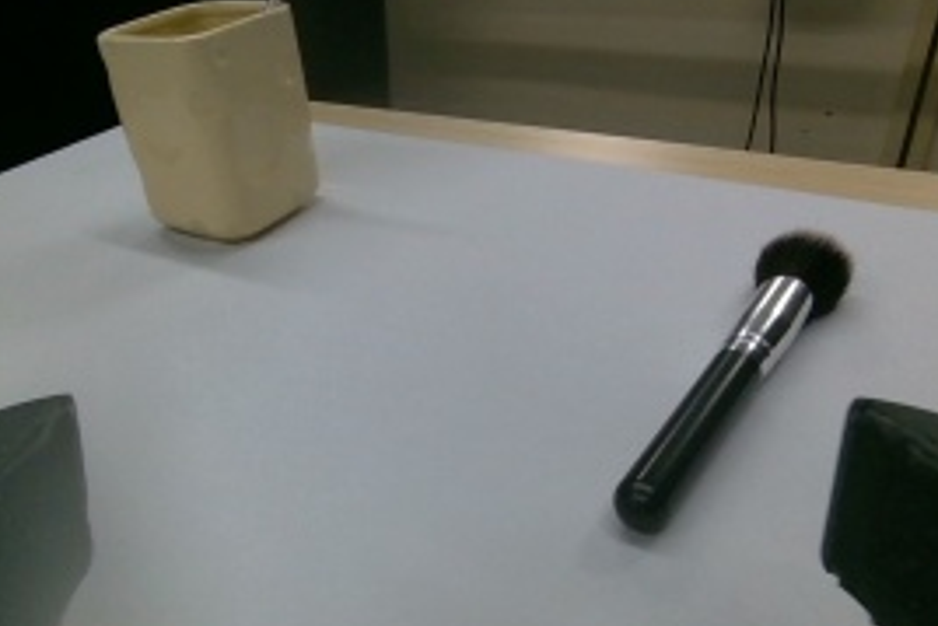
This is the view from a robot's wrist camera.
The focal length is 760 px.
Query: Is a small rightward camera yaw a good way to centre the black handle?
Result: yes
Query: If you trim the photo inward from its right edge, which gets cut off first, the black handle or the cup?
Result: the black handle
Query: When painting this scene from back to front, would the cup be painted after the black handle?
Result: no
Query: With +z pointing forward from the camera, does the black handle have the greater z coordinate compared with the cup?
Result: no
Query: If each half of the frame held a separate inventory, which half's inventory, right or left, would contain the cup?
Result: left
